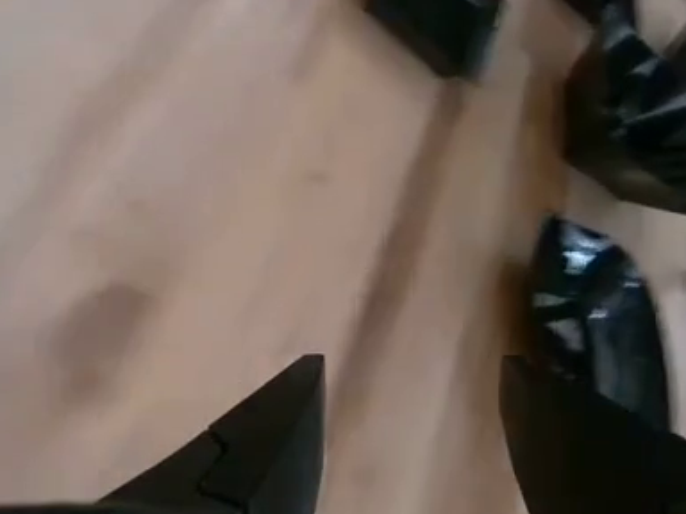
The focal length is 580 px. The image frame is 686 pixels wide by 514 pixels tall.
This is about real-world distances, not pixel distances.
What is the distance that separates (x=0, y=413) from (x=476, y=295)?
159 millimetres

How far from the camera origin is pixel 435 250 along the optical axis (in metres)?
0.217

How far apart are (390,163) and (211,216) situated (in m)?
0.076

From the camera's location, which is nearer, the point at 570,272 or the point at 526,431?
the point at 526,431

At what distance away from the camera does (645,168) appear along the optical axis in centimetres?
25.8

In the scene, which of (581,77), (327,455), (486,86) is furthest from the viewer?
(581,77)

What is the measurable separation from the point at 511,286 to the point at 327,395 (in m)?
0.100

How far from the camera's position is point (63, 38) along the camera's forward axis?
6.40 inches

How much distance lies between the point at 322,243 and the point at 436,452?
0.259ft

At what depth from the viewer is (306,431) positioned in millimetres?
84

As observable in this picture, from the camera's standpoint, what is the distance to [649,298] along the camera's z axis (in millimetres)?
243

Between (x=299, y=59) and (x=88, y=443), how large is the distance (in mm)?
141

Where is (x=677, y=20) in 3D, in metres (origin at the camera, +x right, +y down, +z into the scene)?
(0.246, -0.174, 0.419)

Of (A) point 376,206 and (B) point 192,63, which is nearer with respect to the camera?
(B) point 192,63

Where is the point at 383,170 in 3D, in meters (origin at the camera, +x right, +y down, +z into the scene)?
(0.015, -0.032, 0.214)

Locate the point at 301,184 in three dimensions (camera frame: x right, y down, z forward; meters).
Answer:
(-0.013, -0.024, 0.192)

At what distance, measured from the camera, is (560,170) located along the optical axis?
0.919 ft

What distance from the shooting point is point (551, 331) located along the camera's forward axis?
20.7cm

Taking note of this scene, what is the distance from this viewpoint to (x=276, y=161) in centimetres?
18.9

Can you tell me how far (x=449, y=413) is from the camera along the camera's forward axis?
19.8cm

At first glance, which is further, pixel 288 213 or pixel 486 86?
pixel 486 86

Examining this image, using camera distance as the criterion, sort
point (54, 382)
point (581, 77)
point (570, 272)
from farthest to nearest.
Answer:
point (581, 77) → point (570, 272) → point (54, 382)

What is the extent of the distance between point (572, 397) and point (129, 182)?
0.126 m
